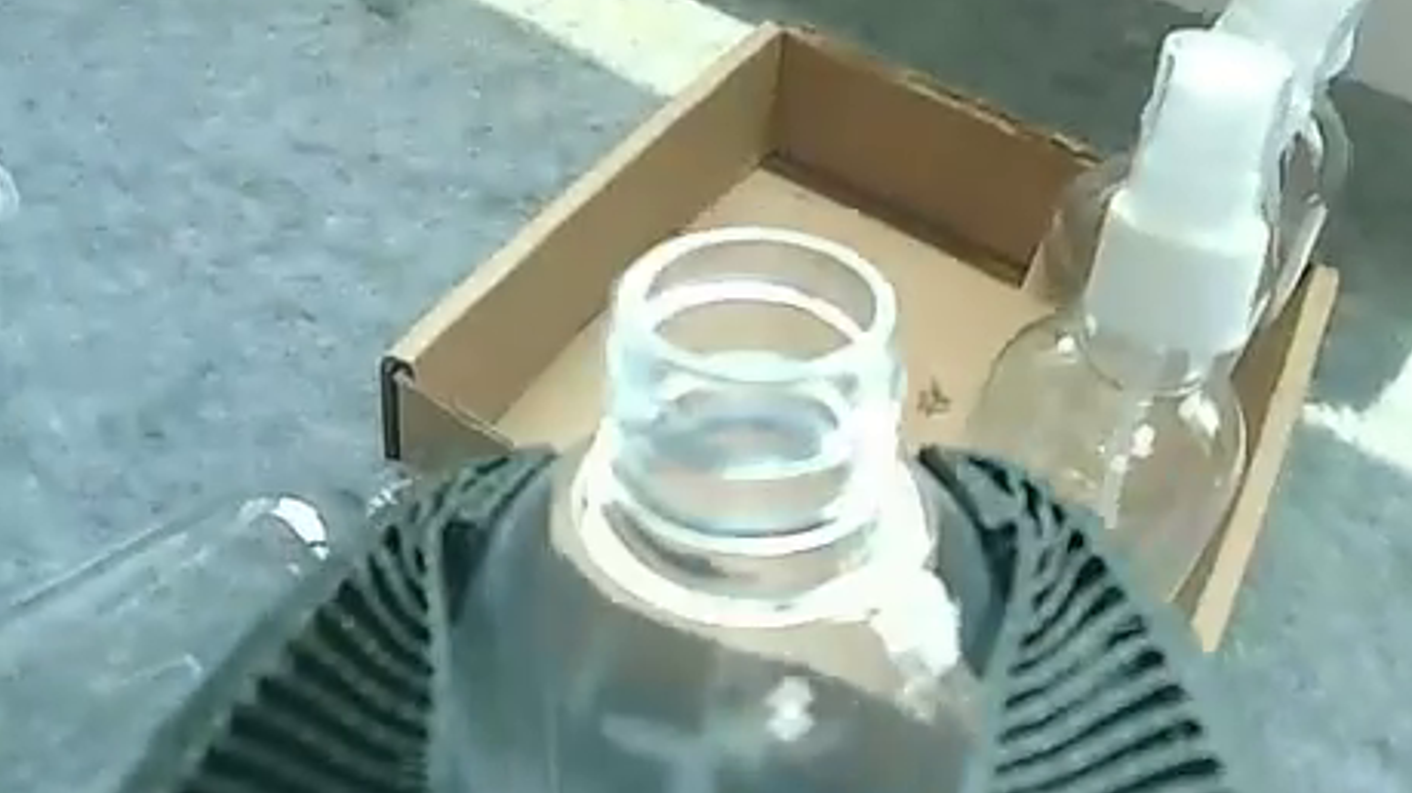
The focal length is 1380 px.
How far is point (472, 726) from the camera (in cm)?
9.6
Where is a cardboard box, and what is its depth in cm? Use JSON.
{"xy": [804, 133], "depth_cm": 37.4}
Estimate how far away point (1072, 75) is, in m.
0.441
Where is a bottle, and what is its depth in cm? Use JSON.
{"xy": [715, 708], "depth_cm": 9.5}
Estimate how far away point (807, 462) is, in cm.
9.8
